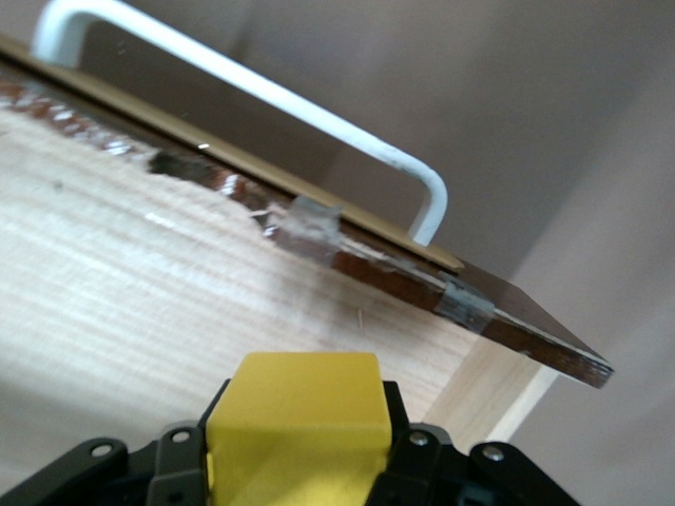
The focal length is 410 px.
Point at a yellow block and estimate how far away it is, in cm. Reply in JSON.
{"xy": [299, 426], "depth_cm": 11.4}
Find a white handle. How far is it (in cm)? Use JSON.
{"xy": [64, 21], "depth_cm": 14.5}
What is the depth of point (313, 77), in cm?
28.0
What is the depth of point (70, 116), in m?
0.122
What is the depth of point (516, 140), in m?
0.296
